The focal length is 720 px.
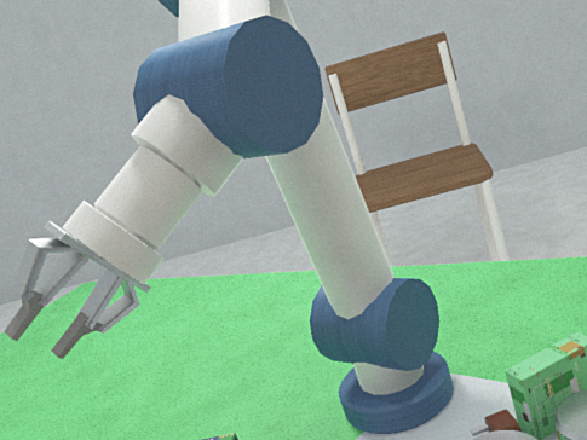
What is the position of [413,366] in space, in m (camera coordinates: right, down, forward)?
(0.129, 0.158, 0.761)

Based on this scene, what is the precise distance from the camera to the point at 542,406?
67.8 centimetres

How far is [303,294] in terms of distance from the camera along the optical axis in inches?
48.75

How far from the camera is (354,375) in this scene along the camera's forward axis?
2.788 ft

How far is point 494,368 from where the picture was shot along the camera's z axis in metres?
0.83

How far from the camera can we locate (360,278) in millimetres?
741

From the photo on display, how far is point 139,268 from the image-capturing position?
51.8 centimetres

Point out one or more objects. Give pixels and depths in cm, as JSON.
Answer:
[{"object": "box", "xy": [552, 381], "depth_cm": 67.6}]

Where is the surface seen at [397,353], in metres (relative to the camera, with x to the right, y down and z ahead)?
(0.109, 0.140, 0.742)

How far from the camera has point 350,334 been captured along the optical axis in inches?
30.12

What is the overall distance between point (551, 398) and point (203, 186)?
15.66 inches

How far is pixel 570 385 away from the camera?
0.69m
